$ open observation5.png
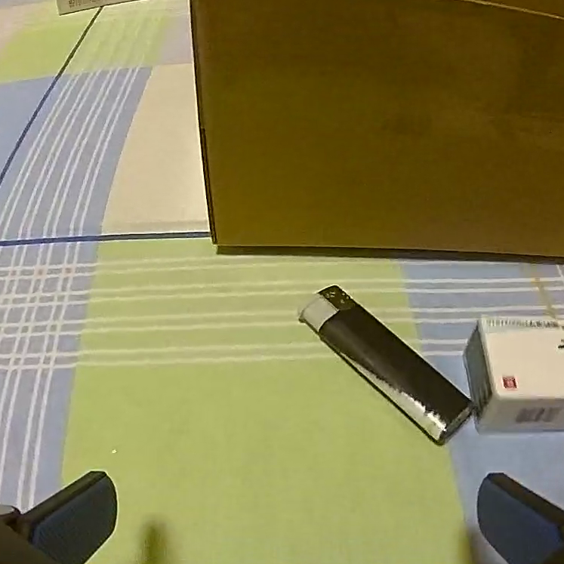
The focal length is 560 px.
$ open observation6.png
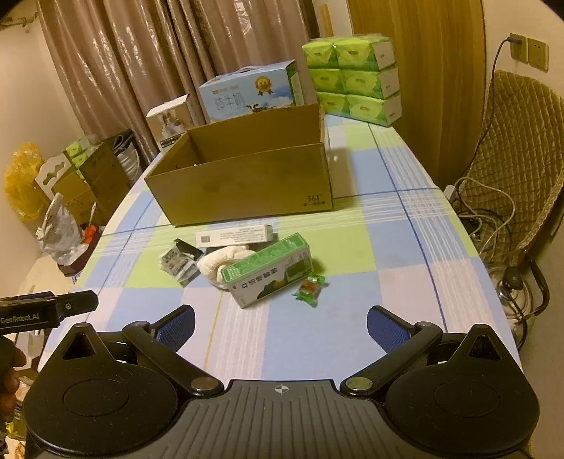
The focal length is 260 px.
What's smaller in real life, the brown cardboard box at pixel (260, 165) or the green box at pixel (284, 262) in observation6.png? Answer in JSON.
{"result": "green box"}
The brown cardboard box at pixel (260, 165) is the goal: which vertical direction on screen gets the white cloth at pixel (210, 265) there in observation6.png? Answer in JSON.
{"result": "up"}
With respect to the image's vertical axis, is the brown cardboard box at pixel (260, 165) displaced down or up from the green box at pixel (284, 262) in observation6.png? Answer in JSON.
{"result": "up"}
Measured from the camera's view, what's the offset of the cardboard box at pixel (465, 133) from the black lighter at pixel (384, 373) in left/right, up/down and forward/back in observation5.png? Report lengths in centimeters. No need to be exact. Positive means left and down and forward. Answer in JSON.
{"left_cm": -3, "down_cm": -9, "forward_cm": -2}
